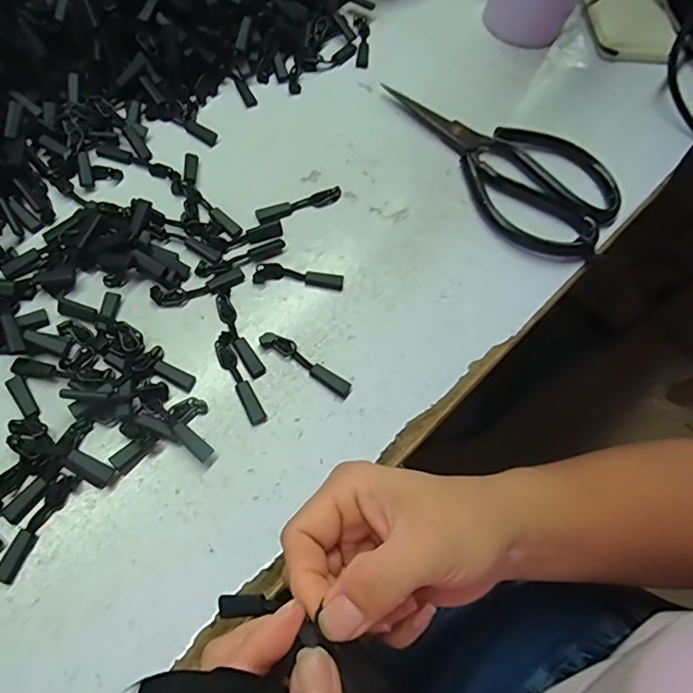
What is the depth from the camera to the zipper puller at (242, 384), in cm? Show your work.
Edges: (218, 337), (260, 424)
Real size across the line of sight: about 5.4 cm
Apparent size = sqrt((260 - 218)^2 + (424 - 337)^2) = 97 px
Focal length: about 520 px
Distance = focal length * real size / apparent size = 520 * 5.4 / 97 = 28.9 cm
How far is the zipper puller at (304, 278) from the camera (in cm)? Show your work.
Edges: (254, 272), (344, 280)
Real size across the line of sight: about 5.6 cm
Apparent size = sqrt((344 - 254)^2 + (280 - 272)^2) = 90 px
Distance = focal length * real size / apparent size = 520 * 5.6 / 90 = 32.4 cm
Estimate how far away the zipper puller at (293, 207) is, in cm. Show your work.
Edges: (256, 218), (341, 193)
Real size across the line of sight: about 5.8 cm
Apparent size = sqrt((341 - 256)^2 + (218 - 193)^2) = 89 px
Distance = focal length * real size / apparent size = 520 * 5.8 / 89 = 33.9 cm
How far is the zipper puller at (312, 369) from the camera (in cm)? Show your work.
Edges: (262, 334), (350, 391)
Real size across the line of sight: about 6.0 cm
Apparent size = sqrt((350 - 262)^2 + (391 - 334)^2) = 105 px
Distance = focal length * real size / apparent size = 520 * 6.0 / 105 = 29.7 cm
